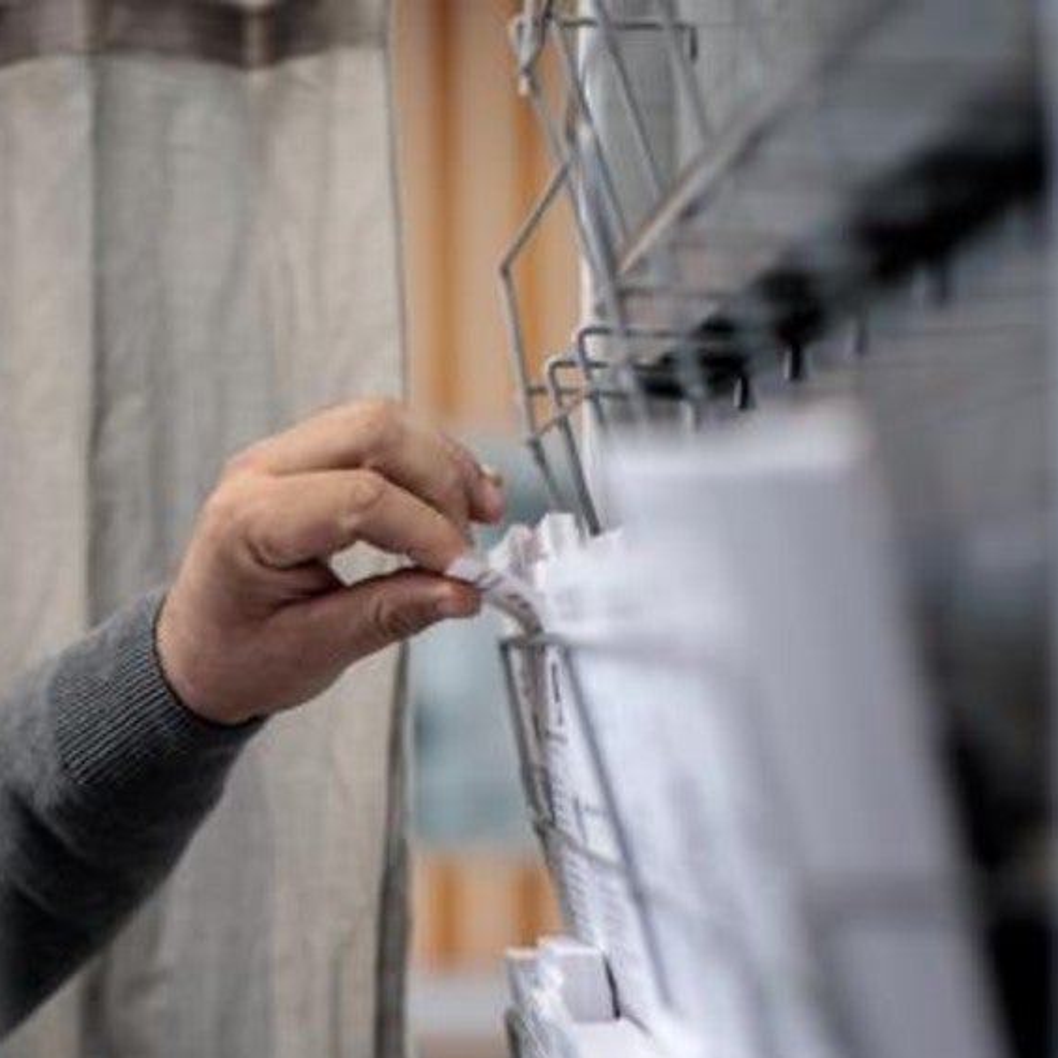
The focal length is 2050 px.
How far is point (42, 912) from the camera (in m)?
0.789
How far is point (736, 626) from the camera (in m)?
0.340
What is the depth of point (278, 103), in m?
0.908
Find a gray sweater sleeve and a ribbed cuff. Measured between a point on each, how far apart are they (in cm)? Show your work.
Gray sweater sleeve: pixel (87, 802), depth ≈ 75.6 cm
Ribbed cuff: pixel (137, 729), depth ≈ 73.6 cm
Gap in the image plane ≈ 3.4 cm
Depth gap = 75.6 − 73.6 = 2.0 cm
Distance = √(gap in the image plane² + depth gap²) = √(3.4² + 2.0²) = 3.9 cm
